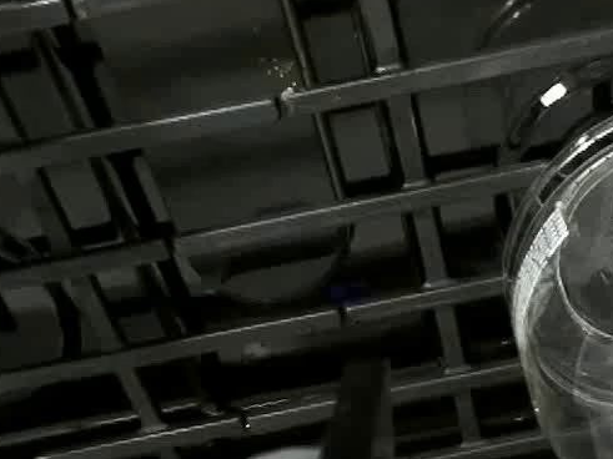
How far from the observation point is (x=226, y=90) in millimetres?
389

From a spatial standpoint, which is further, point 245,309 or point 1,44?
point 245,309

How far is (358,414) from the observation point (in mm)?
134

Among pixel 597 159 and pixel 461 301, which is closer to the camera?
pixel 597 159

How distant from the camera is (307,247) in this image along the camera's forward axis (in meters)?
0.409

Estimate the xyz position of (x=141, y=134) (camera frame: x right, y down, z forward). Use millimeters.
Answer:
(-62, -37, 374)

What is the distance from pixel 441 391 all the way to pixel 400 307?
5.3 cm

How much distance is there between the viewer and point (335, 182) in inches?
15.45

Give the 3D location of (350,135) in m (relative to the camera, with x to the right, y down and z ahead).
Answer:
(0.019, -0.038, 0.379)

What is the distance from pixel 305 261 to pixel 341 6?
114 millimetres

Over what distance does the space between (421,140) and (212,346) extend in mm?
135

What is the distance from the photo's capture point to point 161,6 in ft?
1.215

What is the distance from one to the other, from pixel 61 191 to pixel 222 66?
0.083 metres

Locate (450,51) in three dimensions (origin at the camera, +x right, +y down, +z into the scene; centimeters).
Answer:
(5.9, -7.3, 37.4)

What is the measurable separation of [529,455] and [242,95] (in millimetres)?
232

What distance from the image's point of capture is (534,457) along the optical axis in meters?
0.459

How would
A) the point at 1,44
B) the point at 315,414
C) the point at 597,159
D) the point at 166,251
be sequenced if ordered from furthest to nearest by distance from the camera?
1. the point at 315,414
2. the point at 166,251
3. the point at 1,44
4. the point at 597,159

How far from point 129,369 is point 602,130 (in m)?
0.237

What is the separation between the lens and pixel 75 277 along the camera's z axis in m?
0.411

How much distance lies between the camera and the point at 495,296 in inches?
16.07

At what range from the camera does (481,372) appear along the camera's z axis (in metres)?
0.422

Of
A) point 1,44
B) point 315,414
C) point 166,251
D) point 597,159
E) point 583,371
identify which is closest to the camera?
point 583,371

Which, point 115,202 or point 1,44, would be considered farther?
point 115,202
